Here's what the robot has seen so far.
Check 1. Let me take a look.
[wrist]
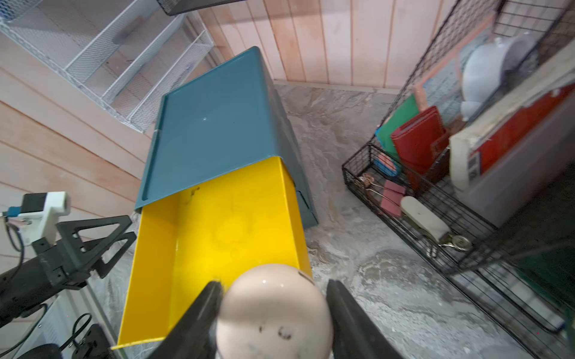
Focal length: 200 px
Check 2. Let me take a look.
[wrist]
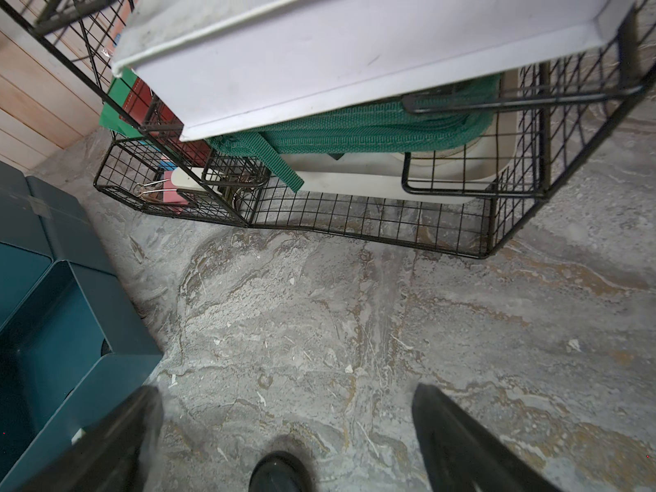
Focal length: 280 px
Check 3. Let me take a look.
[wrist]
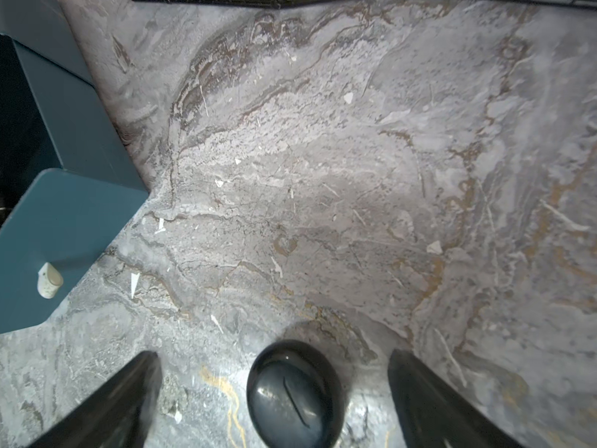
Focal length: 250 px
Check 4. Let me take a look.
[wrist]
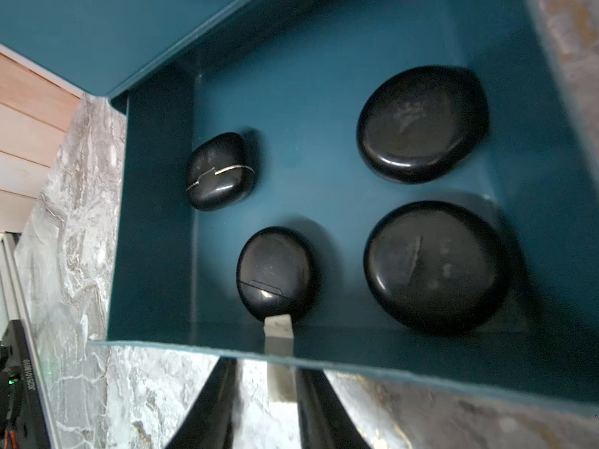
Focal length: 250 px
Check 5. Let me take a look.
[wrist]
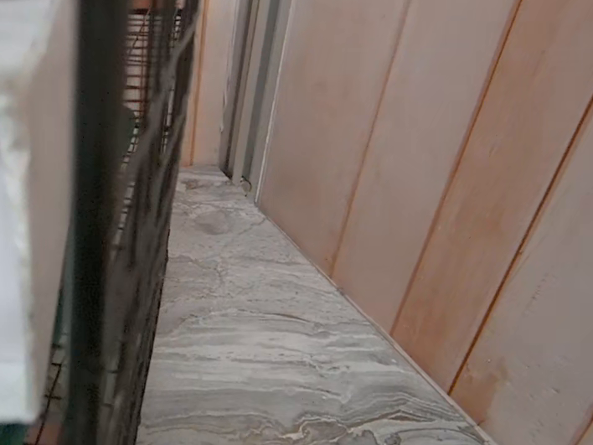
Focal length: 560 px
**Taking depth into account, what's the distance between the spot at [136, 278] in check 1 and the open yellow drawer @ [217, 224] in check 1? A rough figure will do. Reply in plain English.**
About 10 centimeters.

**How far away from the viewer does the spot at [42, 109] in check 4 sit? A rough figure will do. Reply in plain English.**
The camera is 38 centimeters from the spot at [42, 109] in check 4.

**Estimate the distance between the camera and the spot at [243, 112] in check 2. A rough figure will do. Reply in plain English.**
Somewhere near 13 centimeters.

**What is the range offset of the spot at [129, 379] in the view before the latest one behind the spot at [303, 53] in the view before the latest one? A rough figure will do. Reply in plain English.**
Around 5 centimeters deeper.

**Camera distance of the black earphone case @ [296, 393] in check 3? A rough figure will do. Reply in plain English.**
Looks like 12 centimeters.

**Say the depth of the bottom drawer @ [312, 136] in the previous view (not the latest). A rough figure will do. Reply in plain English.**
I'd estimate 14 centimeters.

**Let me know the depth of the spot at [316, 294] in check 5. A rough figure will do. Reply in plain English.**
39 centimeters, roughly.

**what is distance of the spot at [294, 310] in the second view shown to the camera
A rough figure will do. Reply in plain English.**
Approximately 26 centimeters.

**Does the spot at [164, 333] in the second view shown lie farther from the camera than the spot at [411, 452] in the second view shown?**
yes

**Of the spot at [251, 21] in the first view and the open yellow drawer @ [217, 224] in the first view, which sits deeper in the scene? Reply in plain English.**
That would be the spot at [251, 21] in the first view.

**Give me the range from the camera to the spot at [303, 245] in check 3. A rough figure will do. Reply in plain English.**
I'd estimate 15 centimeters.

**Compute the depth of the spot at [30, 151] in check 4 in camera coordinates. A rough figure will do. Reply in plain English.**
38 centimeters or so.

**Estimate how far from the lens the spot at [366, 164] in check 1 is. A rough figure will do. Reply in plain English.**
I'd estimate 39 centimeters.

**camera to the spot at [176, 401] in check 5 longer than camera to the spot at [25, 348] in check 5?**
yes

